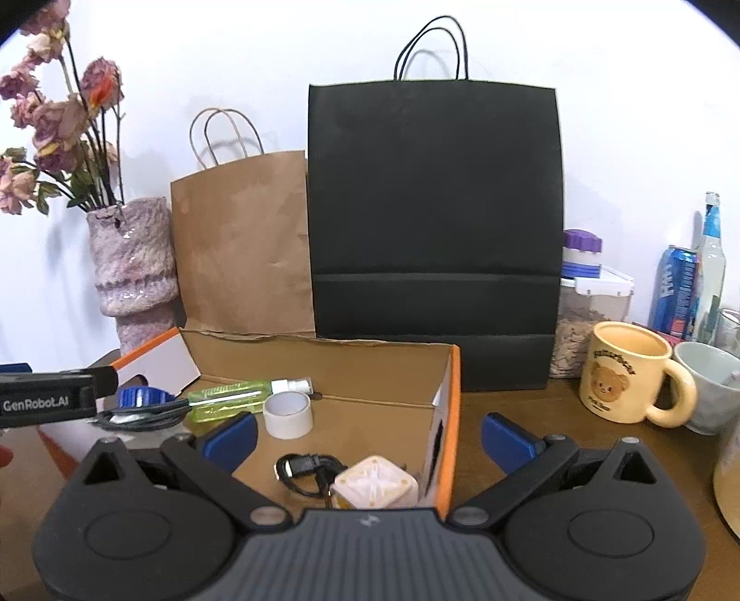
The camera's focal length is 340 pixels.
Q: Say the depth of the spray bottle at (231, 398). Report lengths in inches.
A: 12.5 inches
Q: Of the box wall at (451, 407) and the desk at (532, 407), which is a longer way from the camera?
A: The desk
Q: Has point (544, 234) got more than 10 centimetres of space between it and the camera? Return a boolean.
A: True
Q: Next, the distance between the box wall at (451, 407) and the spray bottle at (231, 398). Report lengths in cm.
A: 21.7 centimetres
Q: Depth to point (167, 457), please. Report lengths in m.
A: 0.073 metres
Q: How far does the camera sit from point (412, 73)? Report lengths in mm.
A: 341 millimetres
